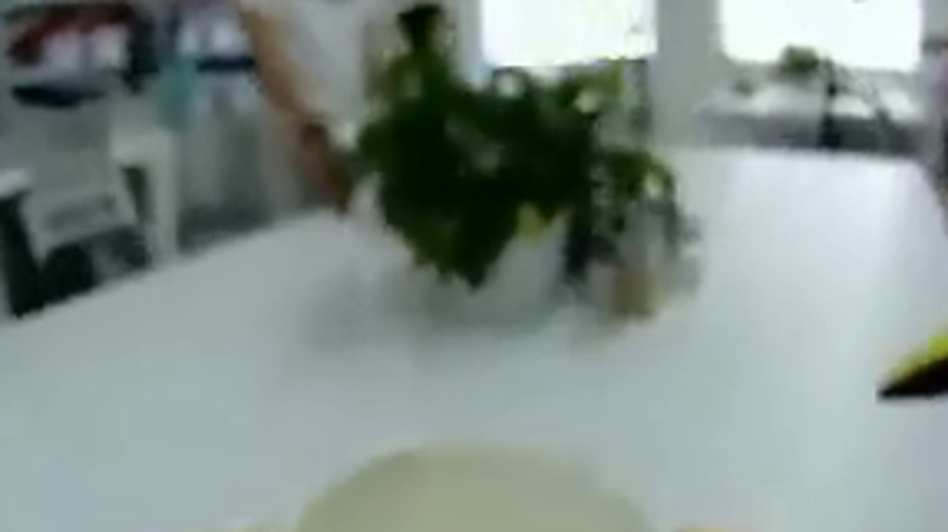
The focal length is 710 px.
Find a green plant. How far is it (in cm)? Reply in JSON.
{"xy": [477, 166], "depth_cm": 69.8}
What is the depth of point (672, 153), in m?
1.929
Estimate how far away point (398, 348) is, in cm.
75.9
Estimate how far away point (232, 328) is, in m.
0.841
